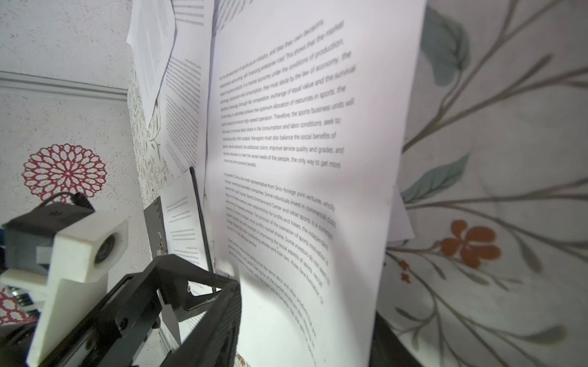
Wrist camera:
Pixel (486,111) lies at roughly 6.4 centimeters from the camera.
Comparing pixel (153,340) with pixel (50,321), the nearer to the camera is pixel (50,321).
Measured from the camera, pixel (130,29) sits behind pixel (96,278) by 32.5 centimeters.
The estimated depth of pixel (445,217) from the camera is 7.5 centimeters.
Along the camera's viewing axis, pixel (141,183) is 64.7 centimeters out.
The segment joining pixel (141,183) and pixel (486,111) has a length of 79.6 centimeters.
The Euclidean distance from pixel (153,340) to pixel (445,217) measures 96.4 centimeters.
